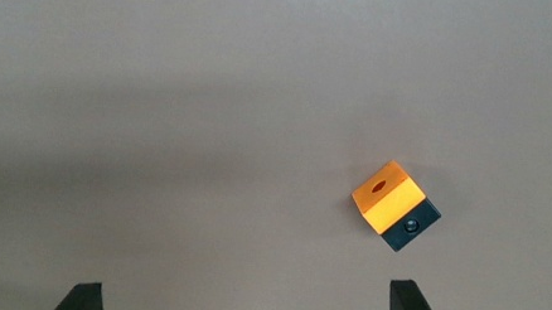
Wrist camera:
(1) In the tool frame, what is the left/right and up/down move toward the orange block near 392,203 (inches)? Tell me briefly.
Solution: Move 5.8 inches right and 3.8 inches down.
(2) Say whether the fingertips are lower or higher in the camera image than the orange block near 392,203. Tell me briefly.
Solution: The fingertips are lower in the camera image.
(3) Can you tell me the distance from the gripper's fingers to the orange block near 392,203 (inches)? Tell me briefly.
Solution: 17.1 inches from the fingertips.
